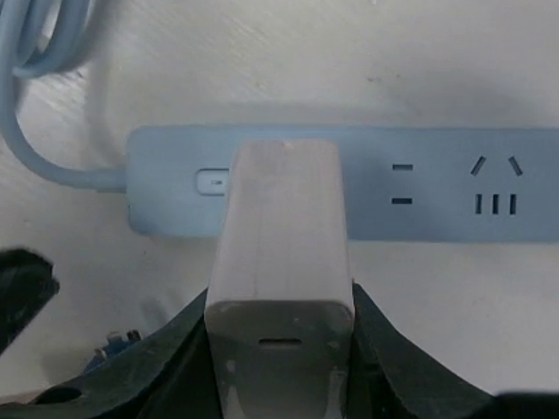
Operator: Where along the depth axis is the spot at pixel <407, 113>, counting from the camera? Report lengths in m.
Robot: 0.227 m
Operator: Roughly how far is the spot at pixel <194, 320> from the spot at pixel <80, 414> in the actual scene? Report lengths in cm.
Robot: 4.8 cm
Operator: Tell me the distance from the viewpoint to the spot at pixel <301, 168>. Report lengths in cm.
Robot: 13.4 cm
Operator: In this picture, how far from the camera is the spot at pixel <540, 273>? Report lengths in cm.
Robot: 24.2 cm
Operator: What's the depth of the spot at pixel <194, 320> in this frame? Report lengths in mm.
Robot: 112 mm
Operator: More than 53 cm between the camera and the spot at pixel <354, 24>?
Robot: no
